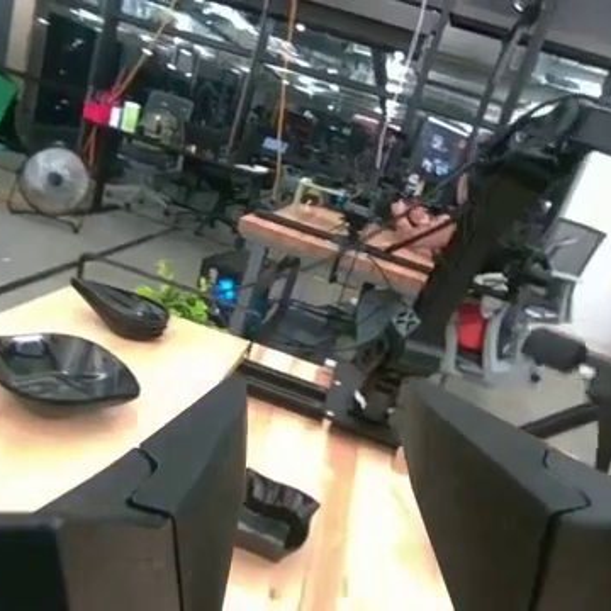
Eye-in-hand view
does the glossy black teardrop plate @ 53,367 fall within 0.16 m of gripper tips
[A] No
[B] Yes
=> A
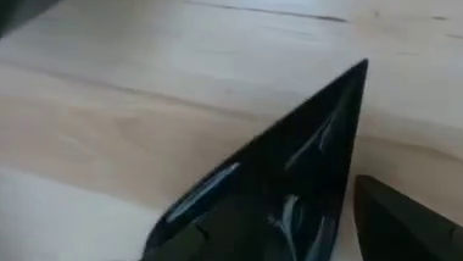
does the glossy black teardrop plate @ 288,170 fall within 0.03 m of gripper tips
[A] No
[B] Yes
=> B
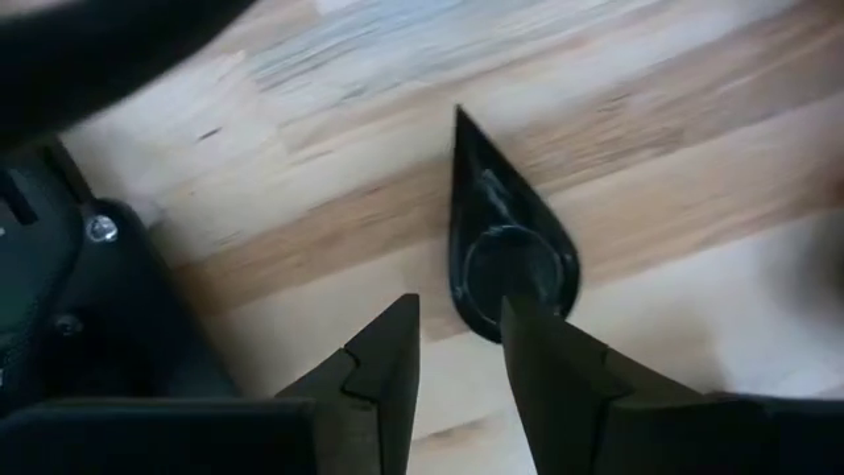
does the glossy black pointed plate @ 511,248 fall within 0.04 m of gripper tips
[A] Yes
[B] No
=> B
